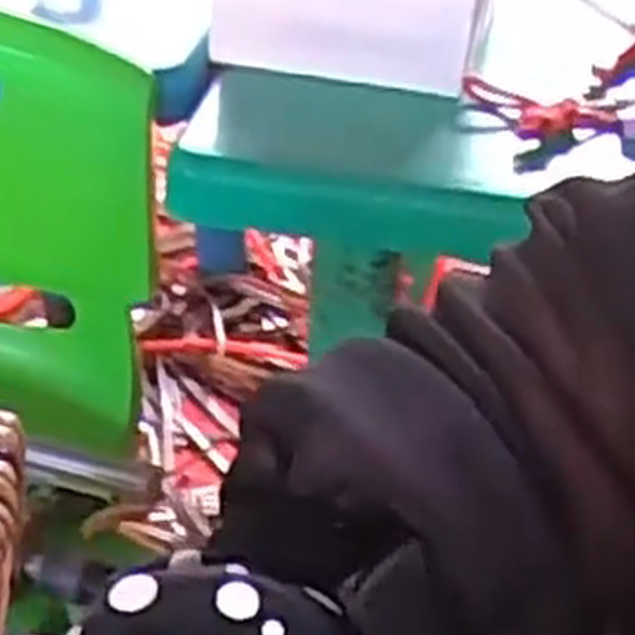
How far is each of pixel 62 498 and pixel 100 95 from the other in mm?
245

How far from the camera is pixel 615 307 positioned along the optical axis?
10.78 inches

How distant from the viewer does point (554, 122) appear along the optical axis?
0.714 metres

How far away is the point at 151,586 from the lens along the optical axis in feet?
0.735

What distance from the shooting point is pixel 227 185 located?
69.8 centimetres

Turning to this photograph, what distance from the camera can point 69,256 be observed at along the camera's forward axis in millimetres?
834

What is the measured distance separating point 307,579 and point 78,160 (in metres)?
0.598

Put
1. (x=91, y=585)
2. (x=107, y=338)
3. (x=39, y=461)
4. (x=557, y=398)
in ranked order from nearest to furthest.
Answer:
(x=557, y=398), (x=91, y=585), (x=39, y=461), (x=107, y=338)

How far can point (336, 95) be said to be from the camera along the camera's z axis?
78.0cm

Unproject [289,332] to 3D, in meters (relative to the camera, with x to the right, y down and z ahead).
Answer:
(-0.031, 0.018, 1.395)

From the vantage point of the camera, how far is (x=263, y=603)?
0.224 m

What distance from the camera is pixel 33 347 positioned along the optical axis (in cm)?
86.6

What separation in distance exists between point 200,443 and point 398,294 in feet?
1.567

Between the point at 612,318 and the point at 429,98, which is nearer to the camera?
the point at 612,318

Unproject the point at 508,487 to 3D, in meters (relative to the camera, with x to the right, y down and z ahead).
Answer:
(0.040, 0.036, 0.258)

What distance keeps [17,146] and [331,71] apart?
206mm

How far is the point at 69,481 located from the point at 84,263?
0.502 feet

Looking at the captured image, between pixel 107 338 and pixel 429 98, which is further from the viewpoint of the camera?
pixel 107 338

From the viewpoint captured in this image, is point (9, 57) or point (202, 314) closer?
point (9, 57)

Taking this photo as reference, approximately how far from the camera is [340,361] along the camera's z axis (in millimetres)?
275

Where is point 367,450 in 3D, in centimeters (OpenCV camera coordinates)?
(1.0, 2.8, 25.4)

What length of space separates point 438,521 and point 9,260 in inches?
25.46

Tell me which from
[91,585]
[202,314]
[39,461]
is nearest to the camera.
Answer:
[91,585]
